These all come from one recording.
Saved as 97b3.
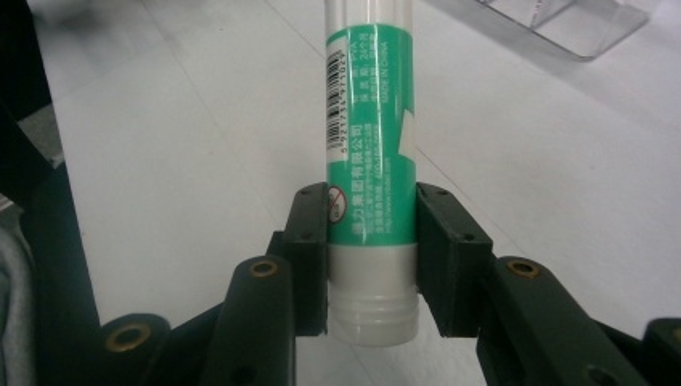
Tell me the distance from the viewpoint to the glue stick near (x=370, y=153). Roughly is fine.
about 0.08 m
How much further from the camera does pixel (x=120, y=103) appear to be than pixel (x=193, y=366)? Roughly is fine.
about 0.21 m
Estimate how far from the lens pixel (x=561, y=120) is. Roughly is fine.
about 0.20 m
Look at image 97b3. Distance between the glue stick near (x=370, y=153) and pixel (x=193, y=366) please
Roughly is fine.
about 0.06 m
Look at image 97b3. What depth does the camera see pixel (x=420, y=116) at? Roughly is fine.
about 0.22 m
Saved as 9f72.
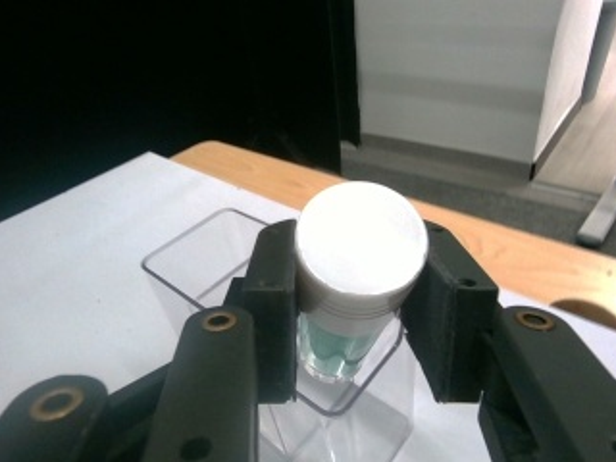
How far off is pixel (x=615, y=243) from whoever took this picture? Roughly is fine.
about 1.14 m
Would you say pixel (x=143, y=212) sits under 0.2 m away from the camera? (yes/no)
no
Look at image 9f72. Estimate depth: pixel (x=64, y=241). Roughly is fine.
about 0.43 m
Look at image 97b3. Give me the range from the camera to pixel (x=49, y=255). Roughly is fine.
about 0.31 m
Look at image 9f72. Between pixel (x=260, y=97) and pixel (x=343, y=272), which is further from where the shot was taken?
pixel (x=260, y=97)
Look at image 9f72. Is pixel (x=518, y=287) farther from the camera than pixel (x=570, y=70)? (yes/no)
no
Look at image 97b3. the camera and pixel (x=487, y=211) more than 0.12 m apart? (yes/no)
yes
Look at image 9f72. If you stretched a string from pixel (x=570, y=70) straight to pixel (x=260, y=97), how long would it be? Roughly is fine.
about 1.11 m
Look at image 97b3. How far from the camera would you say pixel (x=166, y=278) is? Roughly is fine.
about 0.20 m
